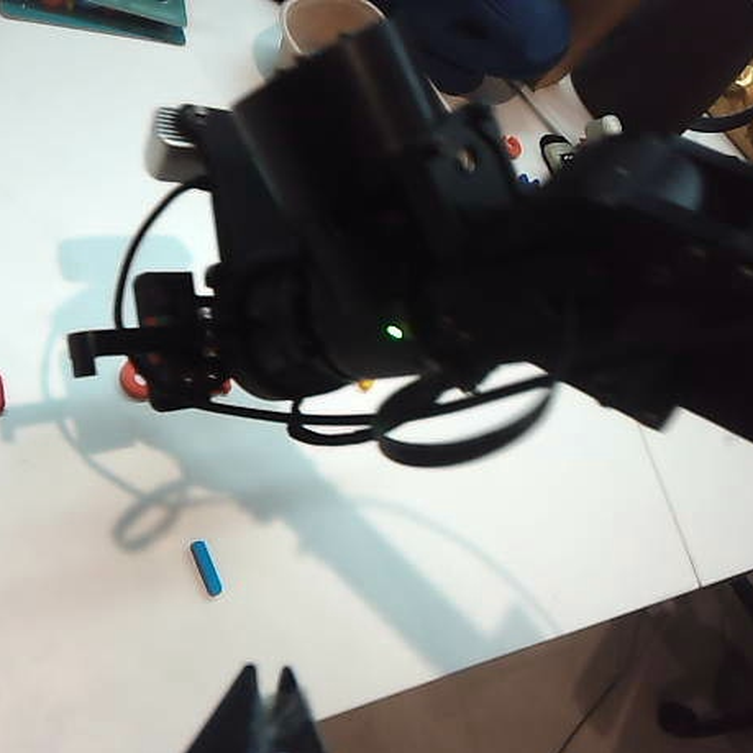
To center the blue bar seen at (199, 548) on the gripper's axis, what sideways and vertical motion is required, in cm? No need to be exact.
Left: 7 centimetres; down: 20 centimetres
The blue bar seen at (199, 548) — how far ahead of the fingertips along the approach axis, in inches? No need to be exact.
Approx. 10 inches
